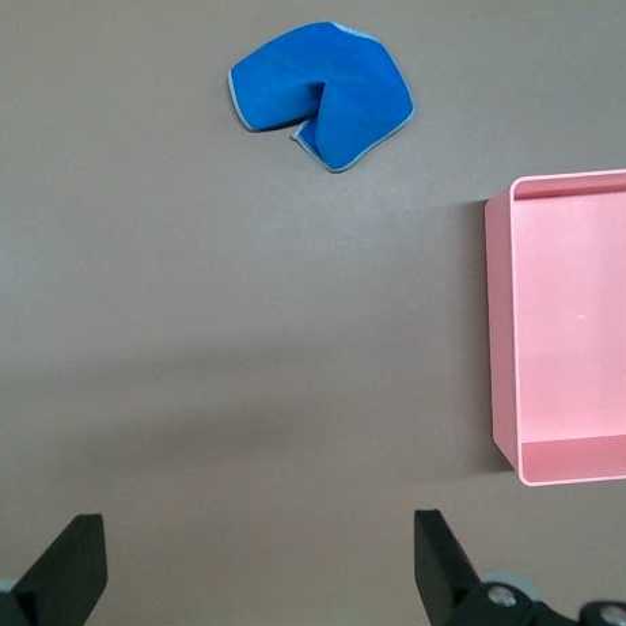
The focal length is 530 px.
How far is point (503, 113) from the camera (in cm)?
60.4
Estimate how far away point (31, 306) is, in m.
0.639
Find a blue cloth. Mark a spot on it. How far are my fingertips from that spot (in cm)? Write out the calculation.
Where the fingertips would meet: at (261, 519), depth ≈ 16.4 cm
Blue cloth: at (323, 93), depth ≈ 56.2 cm
Ahead = object depth − fingertip depth = 56.2 − 16.4 = 39.8 cm
Right of the fingertips ≈ 4.0 cm
Down from the fingertips ≈ -31.2 cm
Distance = √(ahead² + right² + down²) = √(39.8² + 4.0² + (-31.2)²) = 50.7 cm
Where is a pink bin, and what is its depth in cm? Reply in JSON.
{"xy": [496, 341], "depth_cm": 61.2}
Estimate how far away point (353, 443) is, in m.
0.656
